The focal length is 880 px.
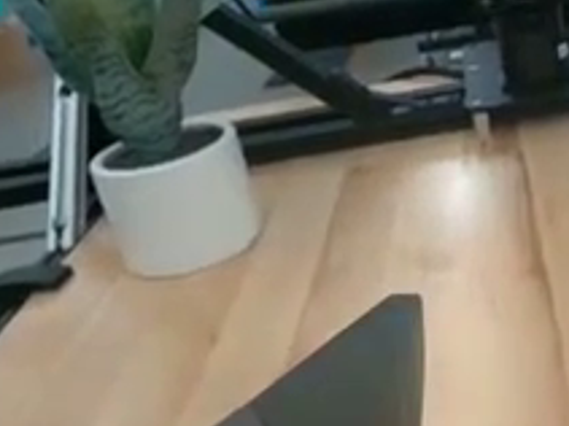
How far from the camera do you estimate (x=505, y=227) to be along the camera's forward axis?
0.529 m

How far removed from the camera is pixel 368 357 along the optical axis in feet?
0.281

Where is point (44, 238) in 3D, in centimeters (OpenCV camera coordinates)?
(-17.3, 1.8, 71.7)

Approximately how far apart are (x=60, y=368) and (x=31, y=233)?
23.8 centimetres

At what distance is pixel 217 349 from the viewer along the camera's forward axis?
495 millimetres

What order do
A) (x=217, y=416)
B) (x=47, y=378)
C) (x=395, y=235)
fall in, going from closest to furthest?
(x=217, y=416), (x=47, y=378), (x=395, y=235)

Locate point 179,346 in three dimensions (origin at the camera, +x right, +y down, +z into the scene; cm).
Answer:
(-5.4, 7.2, 50.6)

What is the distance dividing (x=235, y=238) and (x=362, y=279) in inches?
4.34

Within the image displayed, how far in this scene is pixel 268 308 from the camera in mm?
520

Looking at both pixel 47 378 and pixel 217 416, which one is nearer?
pixel 217 416

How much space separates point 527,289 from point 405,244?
0.108m

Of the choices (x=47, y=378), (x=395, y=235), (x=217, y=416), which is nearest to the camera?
(x=217, y=416)

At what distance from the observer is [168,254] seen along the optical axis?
58.7 cm

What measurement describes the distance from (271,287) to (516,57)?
0.289m

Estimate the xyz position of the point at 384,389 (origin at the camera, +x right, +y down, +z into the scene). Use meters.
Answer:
(0.009, 0.016, 0.080)

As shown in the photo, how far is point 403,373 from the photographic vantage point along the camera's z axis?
86 millimetres

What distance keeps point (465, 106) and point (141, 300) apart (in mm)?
294

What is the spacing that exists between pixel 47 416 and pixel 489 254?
0.247m

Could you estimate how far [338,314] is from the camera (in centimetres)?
49.1

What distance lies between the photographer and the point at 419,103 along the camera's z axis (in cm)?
72.1

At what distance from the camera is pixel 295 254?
57.5 centimetres

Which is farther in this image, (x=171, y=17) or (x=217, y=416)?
(x=171, y=17)
